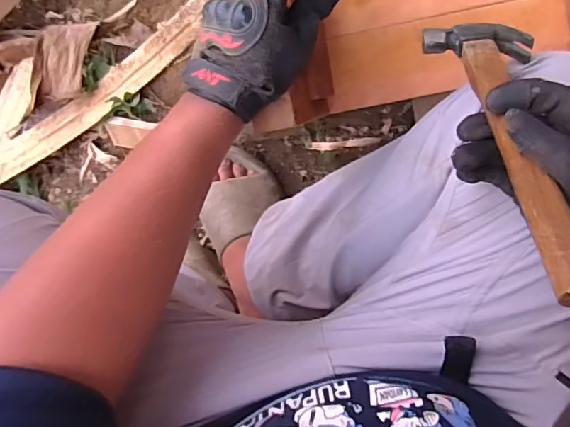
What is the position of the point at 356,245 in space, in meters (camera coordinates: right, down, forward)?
(0.080, 0.032, 0.514)

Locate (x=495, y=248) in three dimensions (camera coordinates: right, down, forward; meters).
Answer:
(0.178, 0.029, 0.382)

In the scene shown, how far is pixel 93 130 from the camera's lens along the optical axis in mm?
803

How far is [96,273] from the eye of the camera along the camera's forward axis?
12.75 inches

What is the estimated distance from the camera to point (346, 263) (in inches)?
21.05

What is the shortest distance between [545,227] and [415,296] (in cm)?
18.4

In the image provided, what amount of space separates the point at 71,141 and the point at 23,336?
583 mm

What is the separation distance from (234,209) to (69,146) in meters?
0.345

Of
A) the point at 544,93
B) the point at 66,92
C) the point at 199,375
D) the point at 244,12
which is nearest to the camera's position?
the point at 544,93

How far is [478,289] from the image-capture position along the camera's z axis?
392 millimetres

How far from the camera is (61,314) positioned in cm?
31.2

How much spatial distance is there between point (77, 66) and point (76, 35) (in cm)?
4.7

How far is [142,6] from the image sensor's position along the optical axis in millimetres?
767

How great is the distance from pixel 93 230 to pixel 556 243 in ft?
0.928

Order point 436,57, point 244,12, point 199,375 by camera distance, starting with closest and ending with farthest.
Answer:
point 244,12
point 199,375
point 436,57

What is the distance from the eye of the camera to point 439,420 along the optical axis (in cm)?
32.7

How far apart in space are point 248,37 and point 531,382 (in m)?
0.361

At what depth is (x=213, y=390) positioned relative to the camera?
0.404 metres

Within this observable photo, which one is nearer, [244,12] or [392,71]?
[244,12]

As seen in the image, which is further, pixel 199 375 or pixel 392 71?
pixel 392 71

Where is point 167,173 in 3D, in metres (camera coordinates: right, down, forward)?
(-0.081, -0.031, 0.356)

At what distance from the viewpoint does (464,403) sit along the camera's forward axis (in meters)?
0.366

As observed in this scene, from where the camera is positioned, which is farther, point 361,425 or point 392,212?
point 392,212
